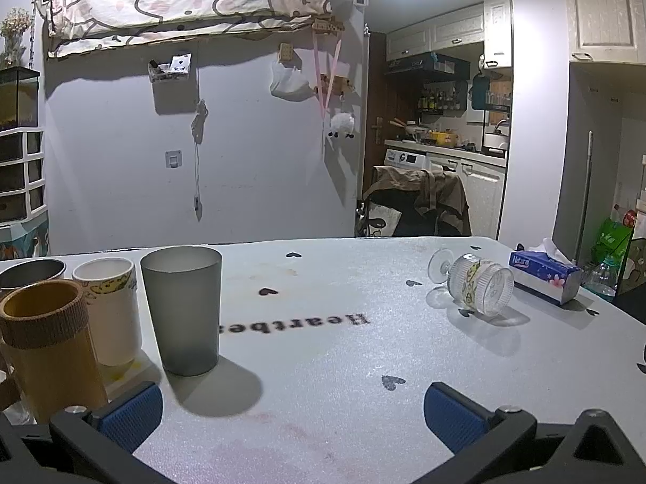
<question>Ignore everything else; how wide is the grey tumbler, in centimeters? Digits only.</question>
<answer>6.5</answer>
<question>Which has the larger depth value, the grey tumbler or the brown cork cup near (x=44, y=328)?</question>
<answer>grey tumbler</answer>
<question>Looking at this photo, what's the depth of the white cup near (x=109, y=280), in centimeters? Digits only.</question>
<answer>33.5</answer>
